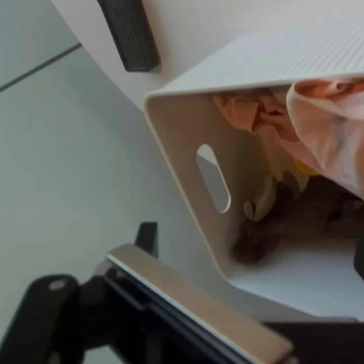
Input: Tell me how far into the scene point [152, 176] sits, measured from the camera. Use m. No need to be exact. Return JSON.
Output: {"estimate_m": 0.82}
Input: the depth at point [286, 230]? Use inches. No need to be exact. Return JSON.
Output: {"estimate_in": 17}
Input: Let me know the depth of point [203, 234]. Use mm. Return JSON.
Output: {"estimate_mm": 456}
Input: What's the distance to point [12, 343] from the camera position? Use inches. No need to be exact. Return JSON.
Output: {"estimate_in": 3}
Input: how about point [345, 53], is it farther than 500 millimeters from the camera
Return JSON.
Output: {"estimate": false}
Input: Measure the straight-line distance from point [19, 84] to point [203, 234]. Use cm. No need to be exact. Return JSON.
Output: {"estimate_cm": 60}
